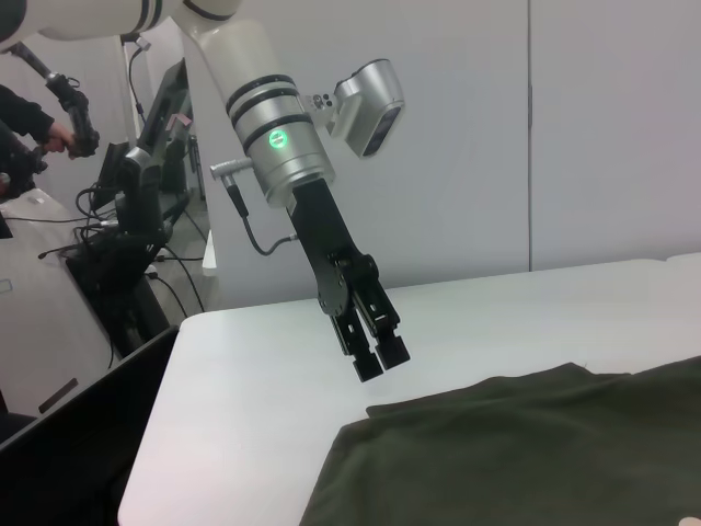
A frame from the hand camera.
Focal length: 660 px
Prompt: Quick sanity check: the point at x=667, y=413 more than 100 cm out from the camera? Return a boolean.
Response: False

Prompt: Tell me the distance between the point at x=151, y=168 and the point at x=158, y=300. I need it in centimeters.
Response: ~49.9 cm

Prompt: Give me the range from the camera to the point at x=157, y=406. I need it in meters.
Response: The camera is 0.561 m from the point at x=157, y=406.

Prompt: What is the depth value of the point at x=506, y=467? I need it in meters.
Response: Roughly 0.424 m from the viewpoint.

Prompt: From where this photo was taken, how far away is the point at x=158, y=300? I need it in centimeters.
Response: Looks like 177.7 cm.

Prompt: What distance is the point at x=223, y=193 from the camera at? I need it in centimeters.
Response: The camera is 79.5 cm from the point at x=223, y=193.

